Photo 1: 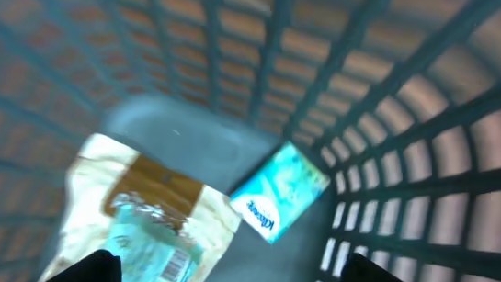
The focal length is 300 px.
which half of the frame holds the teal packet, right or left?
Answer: left
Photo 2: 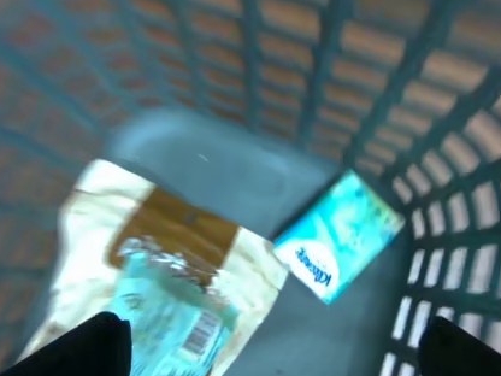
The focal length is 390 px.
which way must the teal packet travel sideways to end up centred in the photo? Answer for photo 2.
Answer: right
